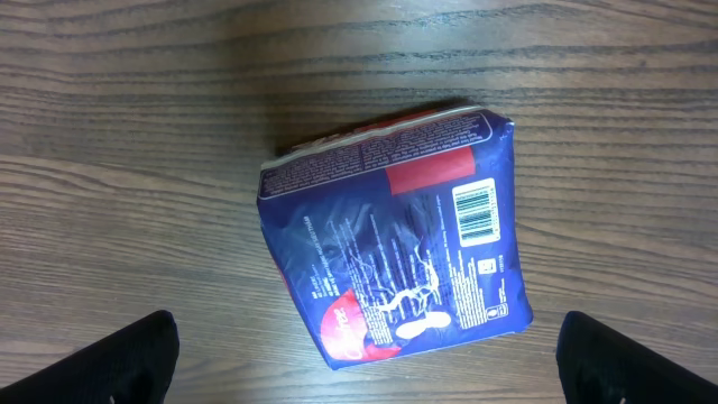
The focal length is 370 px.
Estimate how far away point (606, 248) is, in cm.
24.4
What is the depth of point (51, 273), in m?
0.25
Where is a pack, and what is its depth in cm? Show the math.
Location: (385, 200)
Edge pixels: (275, 262), (514, 214)
Size in the image = sqrt((514 - 275)^2 + (262 - 214)^2) = 244 px
True size ≈ 11.5 cm
Distance = focal length * true size / size in the image = 370 * 11.5 / 244 = 17.4 cm
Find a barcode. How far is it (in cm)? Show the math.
Location: (475, 195)
Edge pixels: (455, 215), (497, 209)
Size in the image = sqrt((497 - 455)^2 + (215 - 209)^2) = 42 px
True size ≈ 1.9 cm
Distance = focal length * true size / size in the image = 370 * 1.9 / 42 = 16.7 cm
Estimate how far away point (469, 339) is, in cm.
20.5
